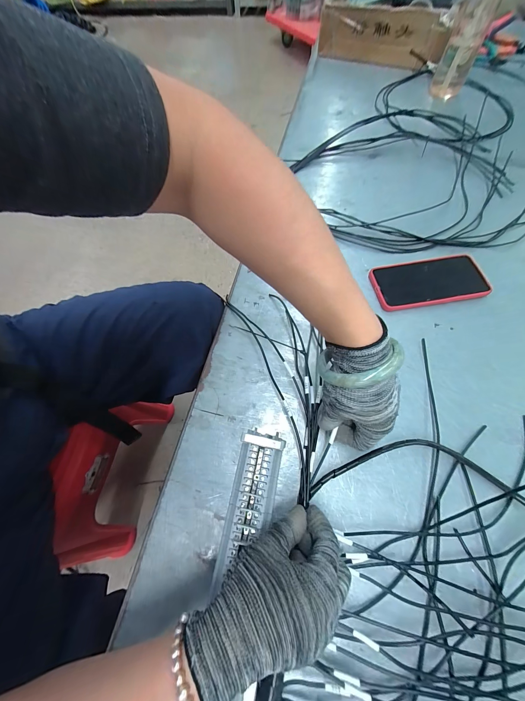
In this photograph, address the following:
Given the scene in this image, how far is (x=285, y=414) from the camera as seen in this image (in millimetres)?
324

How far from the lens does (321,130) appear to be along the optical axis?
637 mm

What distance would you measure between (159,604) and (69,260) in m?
1.261

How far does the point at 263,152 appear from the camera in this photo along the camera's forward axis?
0.175 metres

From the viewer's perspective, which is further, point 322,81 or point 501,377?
point 322,81

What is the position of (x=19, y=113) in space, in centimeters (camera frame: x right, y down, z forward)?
(-10.5, -10.3, 11.1)

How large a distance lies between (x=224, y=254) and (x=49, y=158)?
0.954 metres

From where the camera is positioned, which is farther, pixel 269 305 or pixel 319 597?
pixel 269 305

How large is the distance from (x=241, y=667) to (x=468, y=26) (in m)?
1.144

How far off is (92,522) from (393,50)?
1434 mm

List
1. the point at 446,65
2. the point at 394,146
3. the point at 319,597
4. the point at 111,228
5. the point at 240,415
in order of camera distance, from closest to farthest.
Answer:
the point at 319,597
the point at 240,415
the point at 394,146
the point at 446,65
the point at 111,228

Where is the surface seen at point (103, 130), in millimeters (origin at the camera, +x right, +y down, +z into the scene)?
(-82, -113, 132)

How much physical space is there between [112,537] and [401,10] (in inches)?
60.03

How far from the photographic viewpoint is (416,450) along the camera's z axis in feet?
0.990

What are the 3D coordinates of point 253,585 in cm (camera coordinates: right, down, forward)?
(-0.6, 16.9, 18.4)

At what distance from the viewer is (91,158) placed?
5.21 inches

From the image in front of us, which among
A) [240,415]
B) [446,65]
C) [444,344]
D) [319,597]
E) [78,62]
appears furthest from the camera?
[446,65]

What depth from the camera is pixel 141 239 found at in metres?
1.048

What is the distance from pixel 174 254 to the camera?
1051mm

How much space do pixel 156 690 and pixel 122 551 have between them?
2.014 ft

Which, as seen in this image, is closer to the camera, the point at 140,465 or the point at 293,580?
the point at 293,580

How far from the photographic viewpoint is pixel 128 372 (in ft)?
1.221

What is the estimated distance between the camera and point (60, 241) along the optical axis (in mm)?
1060
